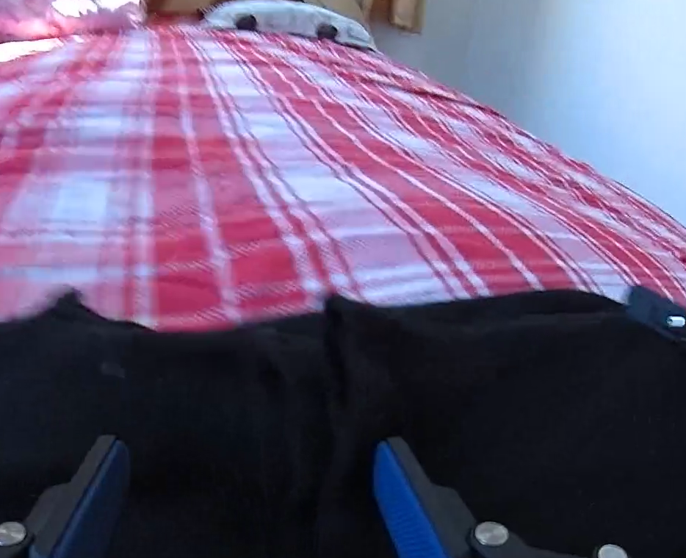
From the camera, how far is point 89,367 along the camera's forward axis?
12.6cm

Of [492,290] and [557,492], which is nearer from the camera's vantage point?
[557,492]

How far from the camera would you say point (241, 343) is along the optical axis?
0.15 m

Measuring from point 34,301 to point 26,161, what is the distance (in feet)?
0.60

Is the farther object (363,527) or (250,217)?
(250,217)

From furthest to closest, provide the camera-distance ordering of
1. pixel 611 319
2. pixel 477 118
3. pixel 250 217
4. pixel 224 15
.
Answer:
pixel 224 15 → pixel 477 118 → pixel 250 217 → pixel 611 319

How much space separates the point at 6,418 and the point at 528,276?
25.7 cm

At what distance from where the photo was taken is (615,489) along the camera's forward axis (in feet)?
0.44

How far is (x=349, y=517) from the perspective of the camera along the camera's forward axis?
109 millimetres

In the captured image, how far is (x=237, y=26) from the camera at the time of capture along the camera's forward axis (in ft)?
4.14

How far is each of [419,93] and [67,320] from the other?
904 millimetres

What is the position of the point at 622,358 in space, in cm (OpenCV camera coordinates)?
(13.7, 3.2, 18.4)

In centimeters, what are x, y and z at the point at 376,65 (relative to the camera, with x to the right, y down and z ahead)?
(11.7, -59.6, 116.3)

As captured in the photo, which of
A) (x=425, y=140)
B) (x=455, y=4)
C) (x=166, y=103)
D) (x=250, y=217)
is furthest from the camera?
(x=455, y=4)

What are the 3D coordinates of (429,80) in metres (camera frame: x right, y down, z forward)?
(0.261, -0.551, 1.161)

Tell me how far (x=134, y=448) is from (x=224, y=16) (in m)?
1.50

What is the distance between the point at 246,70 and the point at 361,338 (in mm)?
665

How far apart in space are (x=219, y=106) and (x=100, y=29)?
2.760 feet

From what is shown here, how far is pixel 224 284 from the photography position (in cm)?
20.9

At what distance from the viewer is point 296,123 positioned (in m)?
0.46

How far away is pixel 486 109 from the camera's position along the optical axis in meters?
1.00

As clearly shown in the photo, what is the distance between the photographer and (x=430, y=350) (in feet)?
0.51
